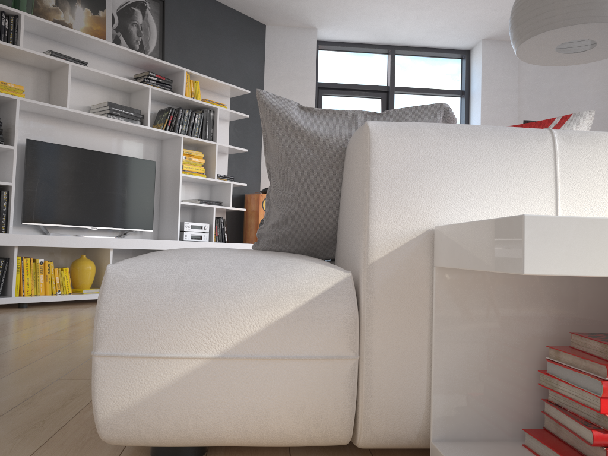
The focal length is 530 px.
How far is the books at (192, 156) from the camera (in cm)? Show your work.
Opposite edges: (182, 155), (203, 157)
Real span: about 19.8 cm
Apparent span = sqrt((203 - 182)^2 + (157 - 155)^2) = 21 px
Distance = focal length * real span / apparent span = 530 * 19.8 / 21 = 499.7 cm
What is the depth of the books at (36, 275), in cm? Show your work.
Opposite edges: (36, 259), (37, 295)
Real span: about 26.0 cm
Apparent span = sqrt((37 - 36)^2 + (295 - 259)^2) = 36 px
Distance = focal length * real span / apparent span = 530 * 26.0 / 36 = 382.8 cm
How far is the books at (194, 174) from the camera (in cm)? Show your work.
Opposite edges: (182, 171), (206, 176)
Real span: about 22.9 cm
Apparent span = sqrt((206 - 182)^2 + (176 - 171)^2) = 25 px
Distance = focal length * real span / apparent span = 530 * 22.9 / 25 = 485.5 cm
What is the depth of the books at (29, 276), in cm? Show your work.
Opposite edges: (28, 257), (28, 296)
Real span: about 27.1 cm
Apparent span = 296 - 257 = 39 px
Distance = focal length * real span / apparent span = 530 * 27.1 / 39 = 368.3 cm
